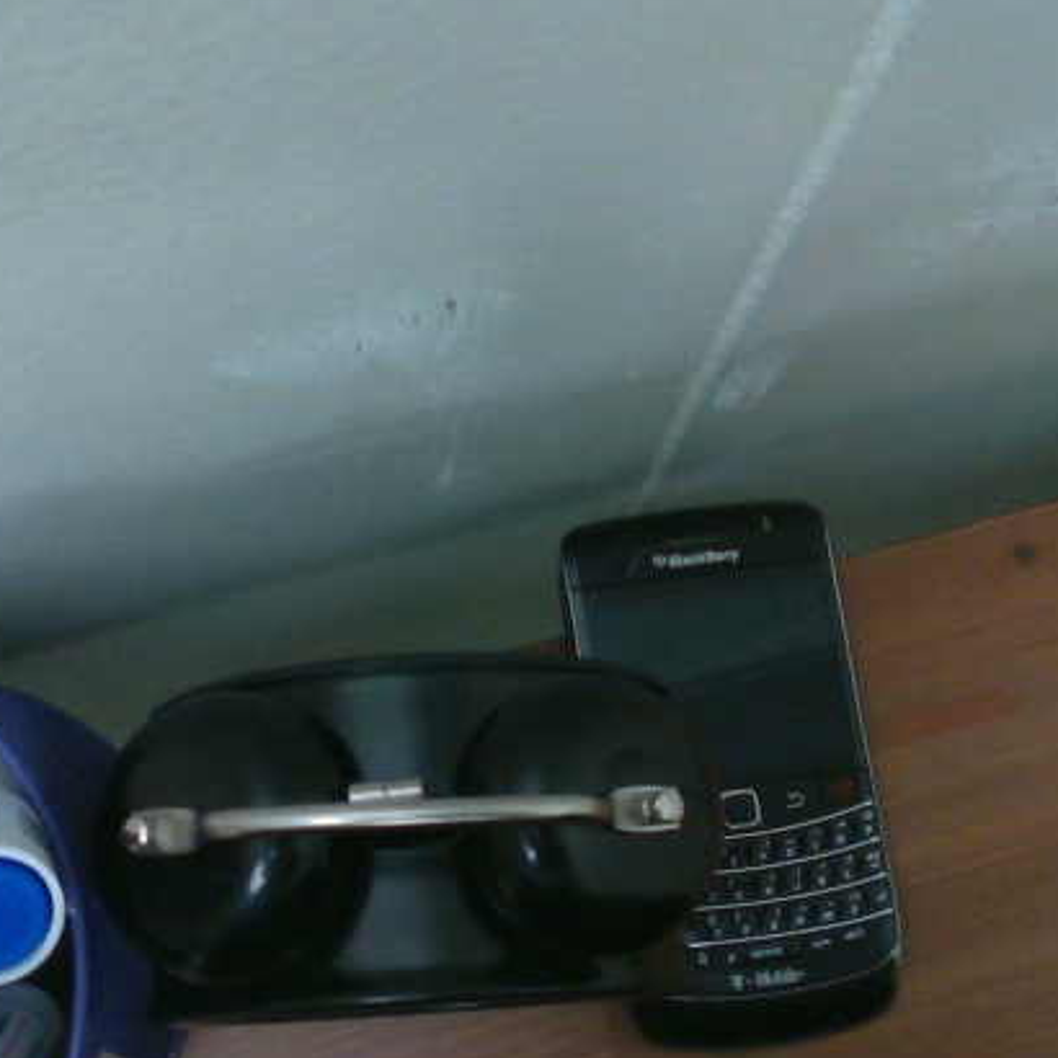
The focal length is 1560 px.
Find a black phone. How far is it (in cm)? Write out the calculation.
Position in the image: (718, 597)
Edges: (687, 510), (780, 1038)
Size in the image = √((780 - 687)² + (1038 - 510)²) = 536 px
Real size ≈ 11.0 cm
Depth = focal length × real size / size in the image = 1560 × 11.0 / 536 = 32.0 cm
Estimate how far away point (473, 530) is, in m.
0.36
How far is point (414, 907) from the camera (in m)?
0.24
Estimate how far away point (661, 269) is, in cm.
23.2
